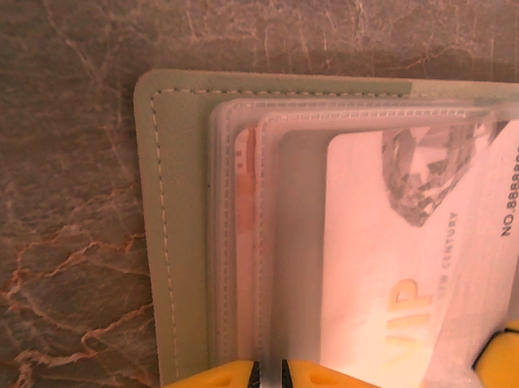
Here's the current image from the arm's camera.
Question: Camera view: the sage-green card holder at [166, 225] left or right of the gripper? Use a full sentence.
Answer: To center on the sage-green card holder at [166, 225], the arm must translate left.

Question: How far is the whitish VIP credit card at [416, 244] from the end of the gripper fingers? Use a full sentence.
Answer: Distance from the claw tips to the whitish VIP credit card at [416, 244] is estimated at 4.8 cm.

